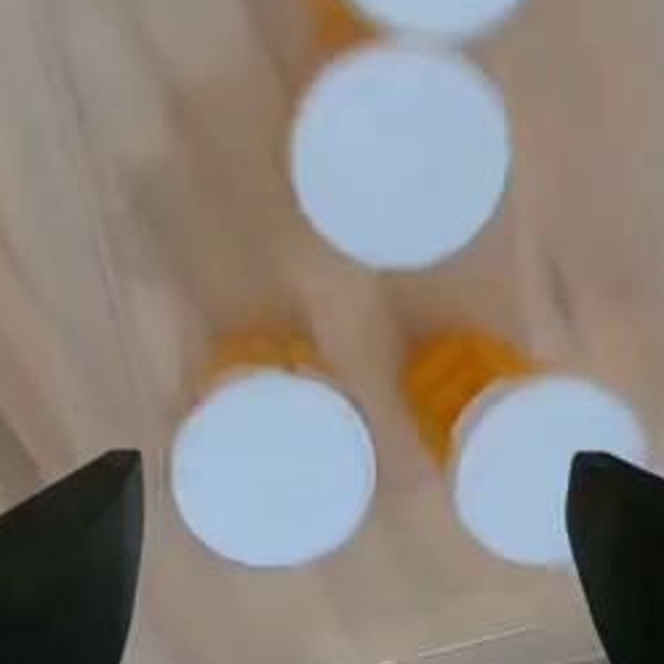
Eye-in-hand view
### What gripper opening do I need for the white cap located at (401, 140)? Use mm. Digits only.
46

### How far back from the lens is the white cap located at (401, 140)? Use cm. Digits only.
18.0

